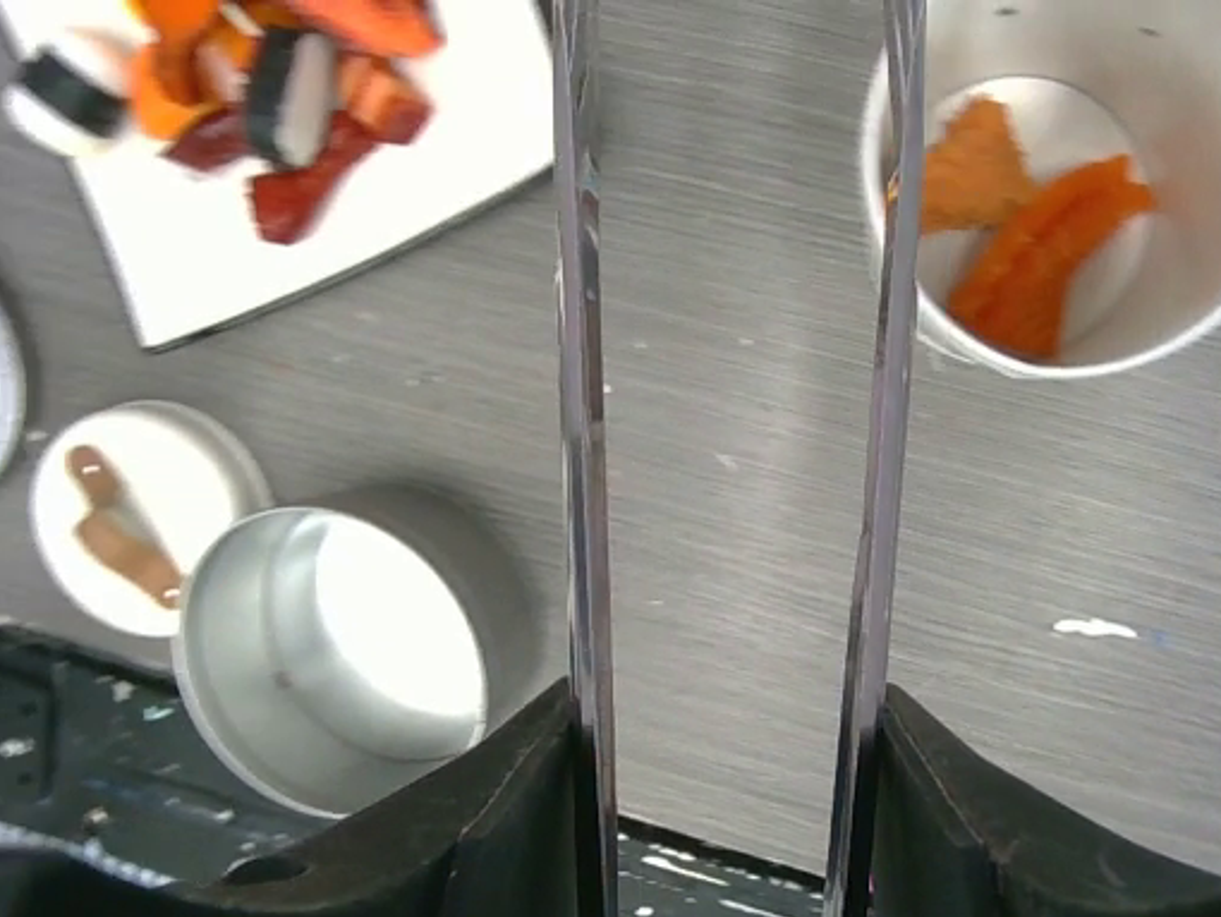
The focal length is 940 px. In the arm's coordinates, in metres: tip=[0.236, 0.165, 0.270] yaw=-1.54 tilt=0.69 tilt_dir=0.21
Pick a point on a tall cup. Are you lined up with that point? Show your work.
Tall cup: at (1210, 89)
Going straight down, the gripper lands at: (823, 511)
Error right in the picture ≈ 0.114 m
Error up in the picture ≈ 0.135 m
Picture right, in the arm's axes = (cos(yaw), sin(yaw)) = (cos(-1.54), sin(-1.54)) = (0.031, -1.000)
Picture up, in the arm's axes = (-sin(yaw), cos(yaw)) = (1.000, 0.031)
Move = error right × picture right + error up × picture up = 0.114 × (0.031, -1.000) + 0.135 × (1.000, 0.031) = (0.139, -0.110) m
Goal = tip + move = (0.236, 0.165) + (0.139, -0.110) = (0.375, 0.055) m
Distance to move = √(0.139² + (-0.110)²) = 0.177 m
Lined up (within 0.02 m)? 0.177 ≥ 0.02, so no
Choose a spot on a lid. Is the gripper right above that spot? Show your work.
Lid: at (171, 480)
Going straight down, the gripper lands at: (823, 511)
Error right in the picture ≈ -0.288 m
Error up in the picture ≈ 0.012 m
Picture right, in the arm's axes = (cos(yaw), sin(yaw)) = (cos(-1.54), sin(-1.54)) = (0.031, -1.000)
Picture up, in the arm's axes = (-sin(yaw), cos(yaw)) = (1.000, 0.031)
Move = error right × picture right + error up × picture up = -0.288 × (0.031, -1.000) + 0.012 × (1.000, 0.031) = (0.003, 0.288) m
Goal = tip + move = (0.236, 0.165) + (0.003, 0.288) = (0.239, 0.453) m
Distance to move = √(0.003² + 0.288²) = 0.288 m
Lined up (within 0.02 m)? 0.288 ≥ 0.02, so no
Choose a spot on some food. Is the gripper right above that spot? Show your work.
Food: at (293, 82)
Going straight down, the gripper lands at: (823, 511)
Error right in the picture ≈ -0.189 m
Error up in the picture ≈ 0.159 m
Picture right, in the arm's axes = (cos(yaw), sin(yaw)) = (cos(-1.54), sin(-1.54)) = (0.031, -1.000)
Picture up, in the arm's axes = (-sin(yaw), cos(yaw)) = (1.000, 0.031)
Move = error right × picture right + error up × picture up = -0.189 × (0.031, -1.000) + 0.159 × (1.000, 0.031) = (0.153, 0.194) m
Goal = tip + move = (0.236, 0.165) + (0.153, 0.194) = (0.389, 0.359) m
Distance to move = √(0.153² + 0.194²) = 0.247 m
Lined up (within 0.02 m)? 0.247 ≥ 0.02, so no
